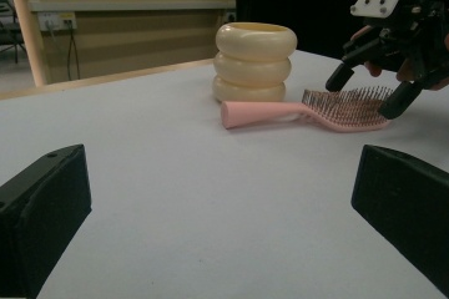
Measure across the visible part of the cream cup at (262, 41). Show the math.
Real size ≈ 9.6 cm
Edge pixels: (216, 41), (296, 41)
Size in the image = 296 - 216 = 80 px
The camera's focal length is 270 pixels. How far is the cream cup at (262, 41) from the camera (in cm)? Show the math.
Depth = focal length × real size / size in the image = 270 × 9.6 / 80 = 32.4 cm
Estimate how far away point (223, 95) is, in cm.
36.0
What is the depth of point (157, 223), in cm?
19.1
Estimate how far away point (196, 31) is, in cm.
179.7
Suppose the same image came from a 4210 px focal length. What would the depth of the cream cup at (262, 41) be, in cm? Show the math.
Depth = focal length × real size / size in the image = 4210 × 9.6 / 80 = 505.2 cm
